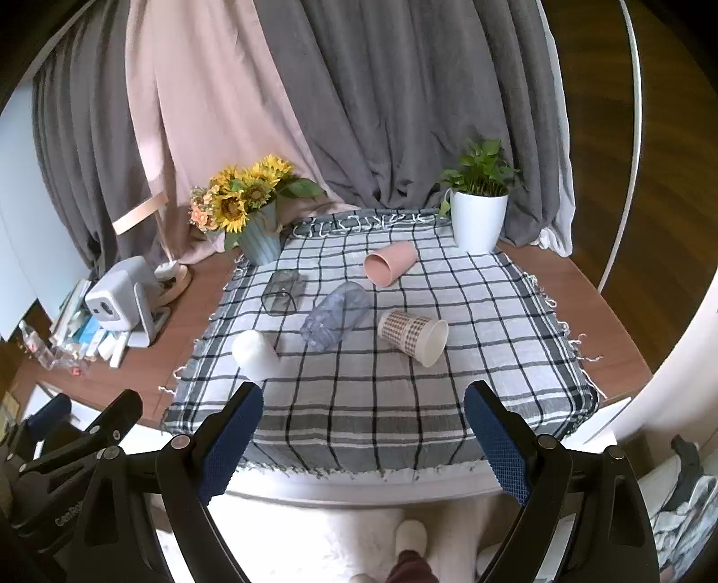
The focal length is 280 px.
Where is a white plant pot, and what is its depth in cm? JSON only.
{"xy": [477, 217], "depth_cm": 54.9}
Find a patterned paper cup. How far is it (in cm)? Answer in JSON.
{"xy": [420, 337], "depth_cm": 37.4}
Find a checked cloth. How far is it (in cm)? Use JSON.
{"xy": [357, 406], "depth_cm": 37.0}
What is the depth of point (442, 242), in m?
0.674
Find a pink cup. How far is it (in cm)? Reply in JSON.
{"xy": [385, 264], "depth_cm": 56.5}
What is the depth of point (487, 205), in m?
0.520
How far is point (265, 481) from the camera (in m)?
0.523
